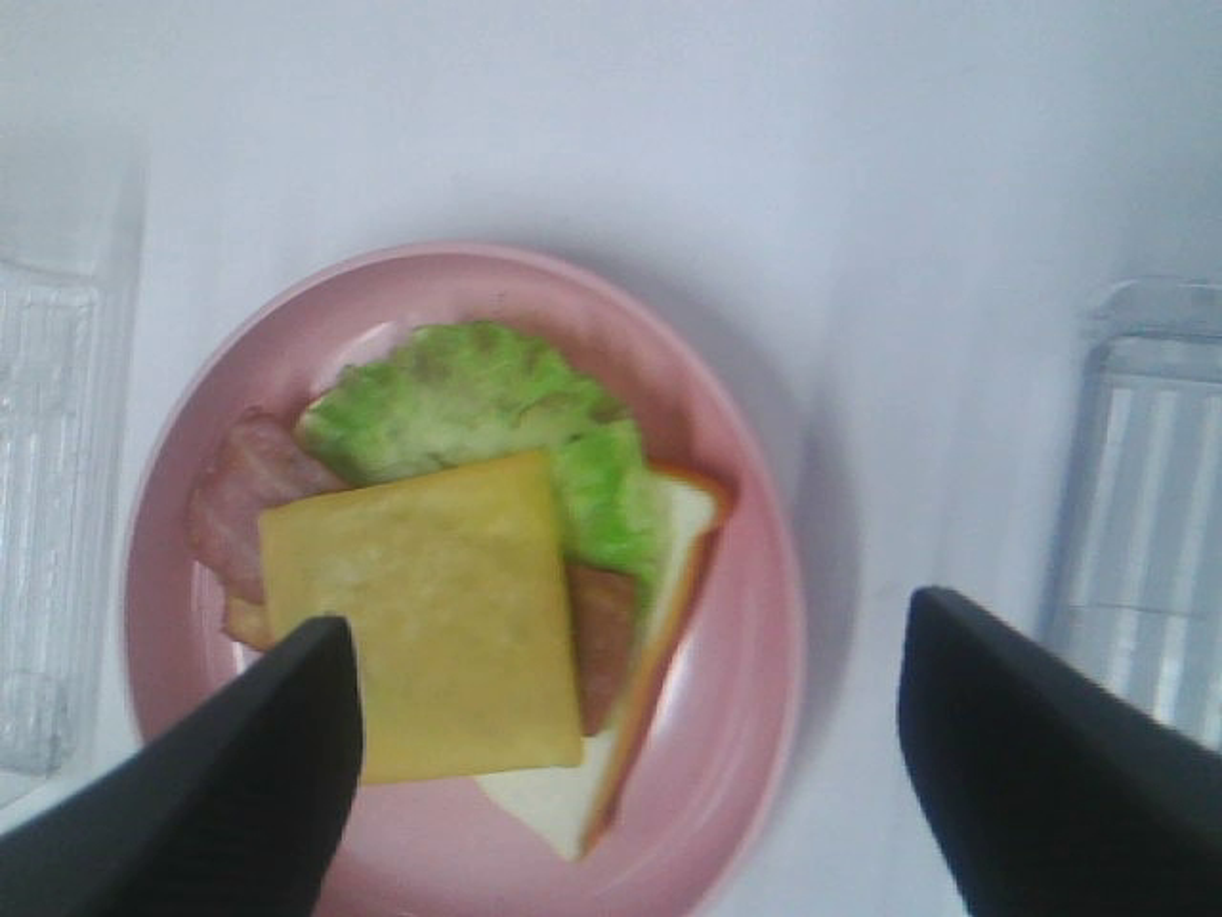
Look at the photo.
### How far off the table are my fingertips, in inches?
6.0in.

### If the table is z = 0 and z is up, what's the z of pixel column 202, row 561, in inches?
0.8in.

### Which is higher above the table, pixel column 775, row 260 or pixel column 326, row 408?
Pixel column 326, row 408.

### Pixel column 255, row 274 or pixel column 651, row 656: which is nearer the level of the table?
Pixel column 255, row 274.

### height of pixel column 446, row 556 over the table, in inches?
1.4in.

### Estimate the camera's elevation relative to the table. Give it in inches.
10.5in.

